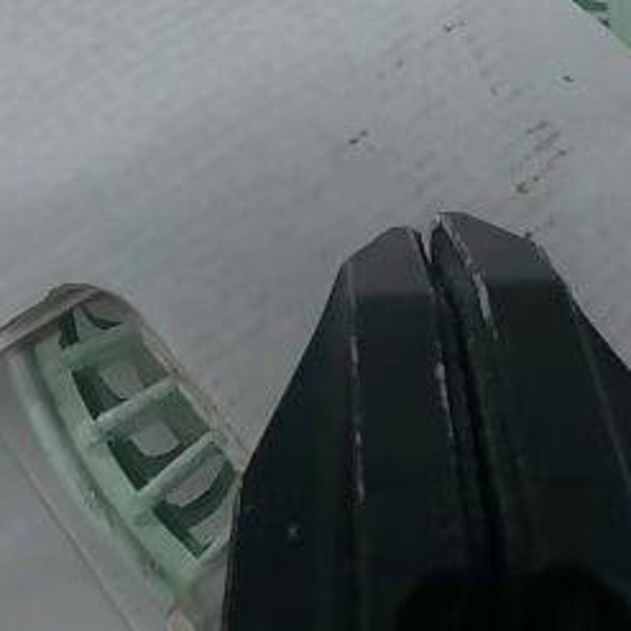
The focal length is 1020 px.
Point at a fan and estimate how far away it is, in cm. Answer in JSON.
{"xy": [131, 448], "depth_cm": 9.7}
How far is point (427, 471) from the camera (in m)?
0.064
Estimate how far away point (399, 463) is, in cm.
6.4
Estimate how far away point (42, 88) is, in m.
0.113
